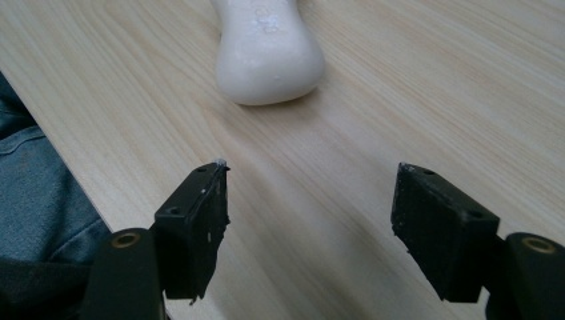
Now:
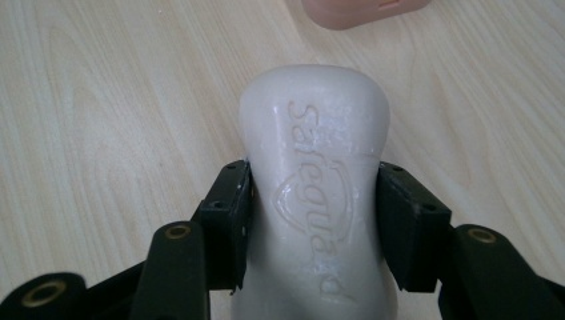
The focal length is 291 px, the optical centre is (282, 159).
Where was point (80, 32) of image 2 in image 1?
out of view
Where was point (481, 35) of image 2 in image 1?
out of view
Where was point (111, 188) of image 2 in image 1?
[110, 14]
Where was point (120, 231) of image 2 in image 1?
[125, 36]
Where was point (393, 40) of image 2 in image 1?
out of view
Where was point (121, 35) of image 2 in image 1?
out of view
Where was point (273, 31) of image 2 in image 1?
out of view
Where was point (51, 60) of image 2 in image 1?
out of view
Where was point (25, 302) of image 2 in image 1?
on the gripper
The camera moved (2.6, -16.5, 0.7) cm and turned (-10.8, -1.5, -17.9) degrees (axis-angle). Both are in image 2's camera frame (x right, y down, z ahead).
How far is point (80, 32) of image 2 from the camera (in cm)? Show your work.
Same point in image 1: out of view, so can't triangulate
Estimated depth ≈ 17.0 cm
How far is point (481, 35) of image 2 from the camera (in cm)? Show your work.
Same point in image 1: out of view, so can't triangulate
Estimated depth ≈ 17.8 cm
